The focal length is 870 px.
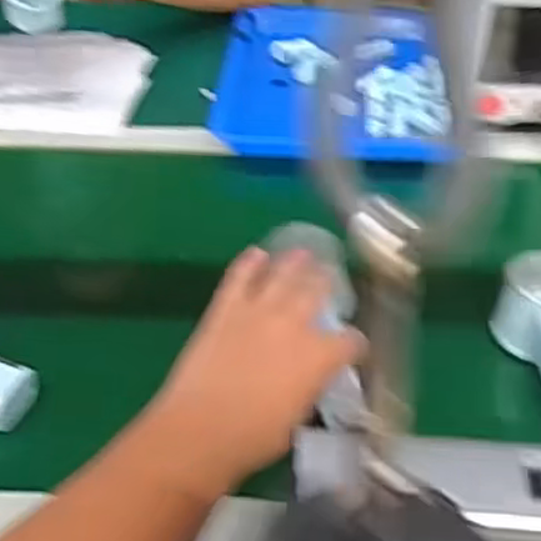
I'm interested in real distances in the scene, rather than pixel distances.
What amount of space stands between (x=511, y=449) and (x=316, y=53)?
0.732 meters

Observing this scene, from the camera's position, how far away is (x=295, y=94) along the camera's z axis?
3.015 feet

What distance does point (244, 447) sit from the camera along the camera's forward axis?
440mm

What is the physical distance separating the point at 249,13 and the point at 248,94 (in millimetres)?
218

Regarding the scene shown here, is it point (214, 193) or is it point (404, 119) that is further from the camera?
point (214, 193)

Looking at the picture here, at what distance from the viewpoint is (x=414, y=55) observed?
100.3 centimetres

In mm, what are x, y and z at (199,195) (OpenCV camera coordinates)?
(-82, -87, 1006)

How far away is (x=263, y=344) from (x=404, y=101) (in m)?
0.497

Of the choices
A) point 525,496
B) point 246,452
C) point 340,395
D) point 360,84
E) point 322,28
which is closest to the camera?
point 525,496

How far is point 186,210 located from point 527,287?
0.502m

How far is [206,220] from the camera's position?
1018 mm

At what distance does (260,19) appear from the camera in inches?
42.15

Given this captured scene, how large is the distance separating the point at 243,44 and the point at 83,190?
0.257 m

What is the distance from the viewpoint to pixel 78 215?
3.158 feet

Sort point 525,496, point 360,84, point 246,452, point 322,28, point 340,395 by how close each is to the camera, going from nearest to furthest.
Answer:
point 525,496 → point 246,452 → point 340,395 → point 360,84 → point 322,28

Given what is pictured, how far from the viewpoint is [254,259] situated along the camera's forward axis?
1.779 ft

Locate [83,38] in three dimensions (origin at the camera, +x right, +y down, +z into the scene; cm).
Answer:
(-22.1, -27.4, 101.5)

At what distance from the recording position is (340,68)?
0.979 m

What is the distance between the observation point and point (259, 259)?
1.783 ft

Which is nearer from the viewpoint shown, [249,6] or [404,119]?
[404,119]

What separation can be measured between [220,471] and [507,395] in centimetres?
31.3

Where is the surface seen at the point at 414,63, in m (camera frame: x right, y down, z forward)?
(0.166, -0.239, 0.986)
